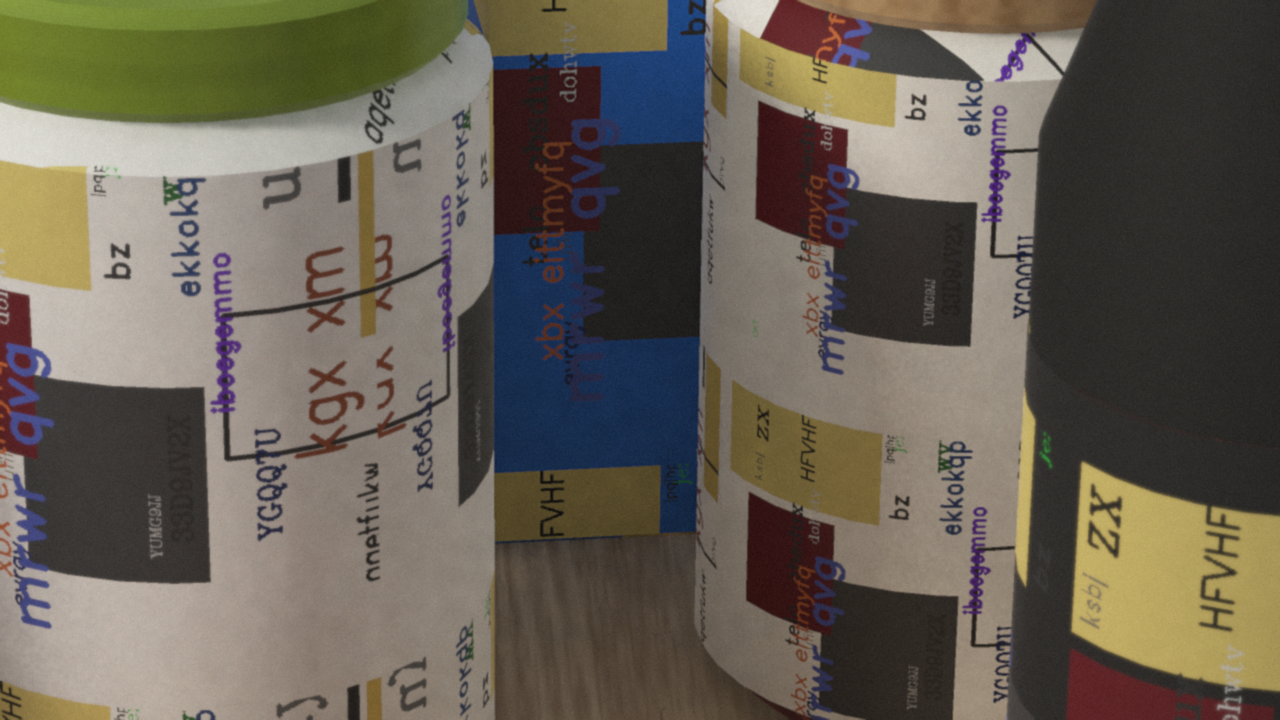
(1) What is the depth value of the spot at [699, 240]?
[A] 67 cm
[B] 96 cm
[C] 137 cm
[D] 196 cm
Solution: A
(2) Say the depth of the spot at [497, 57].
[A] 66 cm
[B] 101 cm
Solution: A
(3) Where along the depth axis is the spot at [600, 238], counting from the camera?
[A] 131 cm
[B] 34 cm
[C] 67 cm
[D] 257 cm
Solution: C
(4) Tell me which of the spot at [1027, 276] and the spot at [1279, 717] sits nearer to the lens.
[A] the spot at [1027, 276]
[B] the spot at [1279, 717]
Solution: B
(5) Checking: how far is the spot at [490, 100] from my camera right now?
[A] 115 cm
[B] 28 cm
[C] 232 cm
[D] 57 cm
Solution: D
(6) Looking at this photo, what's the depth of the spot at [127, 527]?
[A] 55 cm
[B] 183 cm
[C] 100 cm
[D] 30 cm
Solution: A
